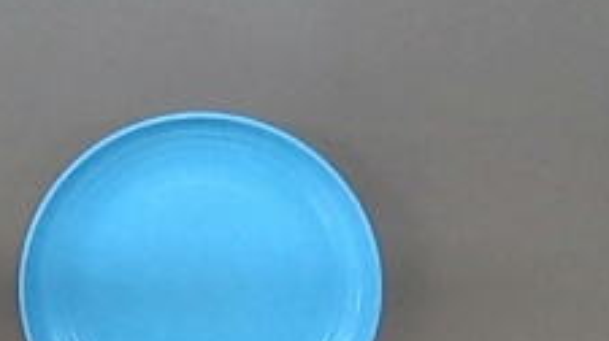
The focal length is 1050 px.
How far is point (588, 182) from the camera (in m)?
0.591
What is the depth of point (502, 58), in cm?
57.6
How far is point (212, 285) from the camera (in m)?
0.593
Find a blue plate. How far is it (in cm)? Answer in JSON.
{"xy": [201, 258], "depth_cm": 59.0}
